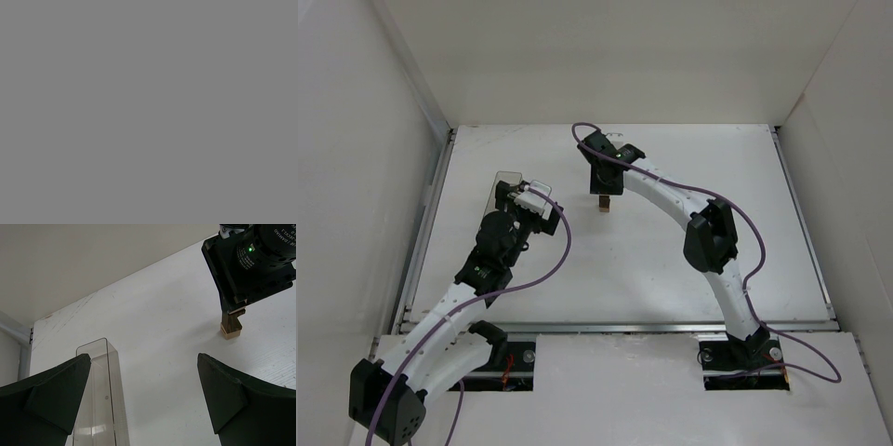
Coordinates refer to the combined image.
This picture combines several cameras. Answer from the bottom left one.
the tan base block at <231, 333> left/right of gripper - Right
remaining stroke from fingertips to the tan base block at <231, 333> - 151 millimetres
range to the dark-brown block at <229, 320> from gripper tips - 237 millimetres
